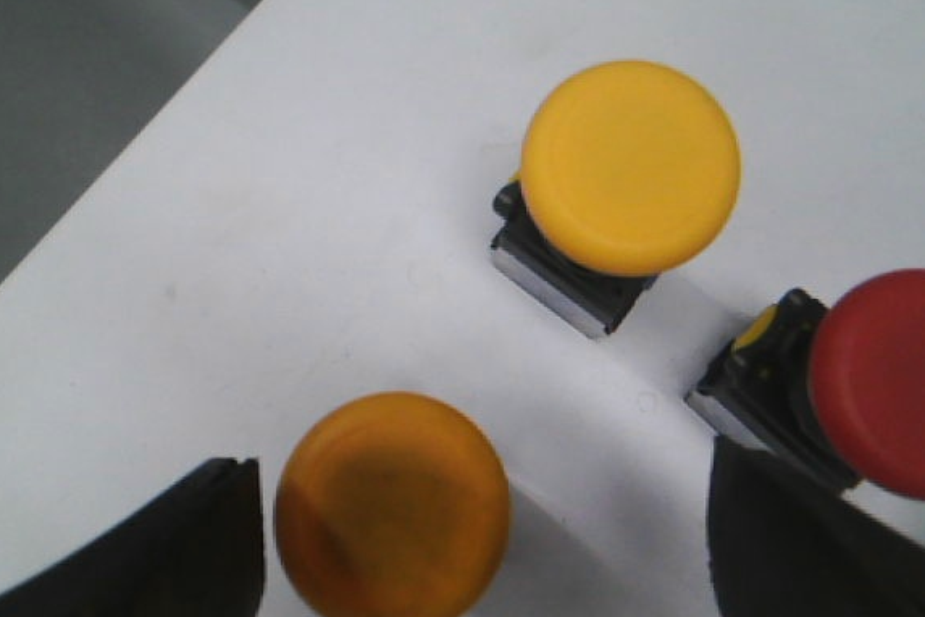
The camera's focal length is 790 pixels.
quick one: does the yellow button at (632, 157) move right or left to get to the red button at (904, 362)?
right
Robot gripper fingers open to 9 cm: is the yellow button at (632, 157) too wide to fit between them? Return a boolean.
false
If the yellow button at (632, 157) were slid to the red button at (904, 362), which way would it move in the image, down or up?
down
